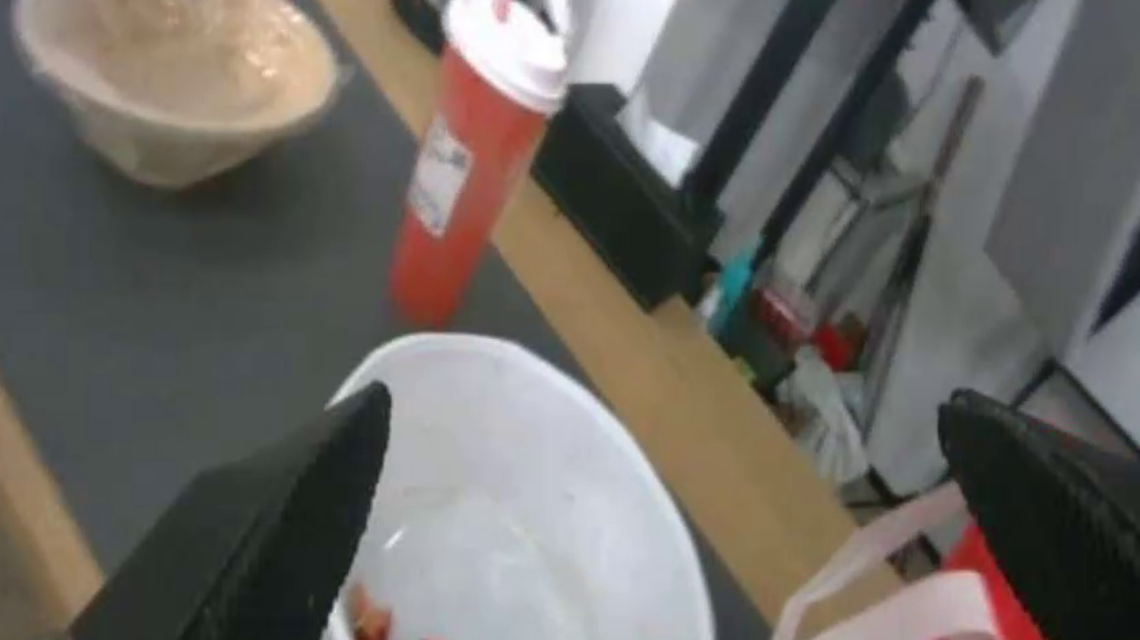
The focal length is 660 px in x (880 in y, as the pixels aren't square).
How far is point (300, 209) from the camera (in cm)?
52.5
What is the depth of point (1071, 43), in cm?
149.8
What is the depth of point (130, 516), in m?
0.331
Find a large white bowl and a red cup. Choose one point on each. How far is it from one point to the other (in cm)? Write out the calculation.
Large white bowl: pixel (528, 544), depth: about 46.0 cm
Red cup: pixel (501, 65), depth: about 42.0 cm
Offset in the image plane: about 23.8 cm
Depth offset = 46.0 - 42.0 = 4.0 cm
Straight-line distance = sqrt(offset in the image plane^2 + depth offset^2) = sqrt(23.8^2 + 4.0^2) = 24.1 cm
